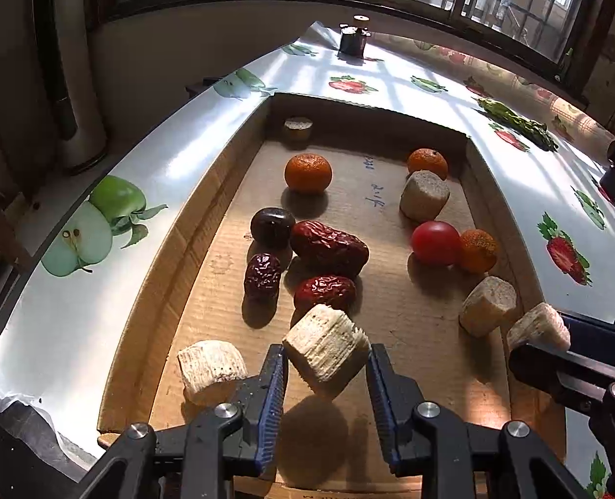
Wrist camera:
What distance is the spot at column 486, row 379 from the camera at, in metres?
It's roughly 0.138 metres from the lens.
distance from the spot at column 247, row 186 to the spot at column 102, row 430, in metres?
Roughly 0.188 metres.
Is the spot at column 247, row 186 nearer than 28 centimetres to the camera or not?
Yes
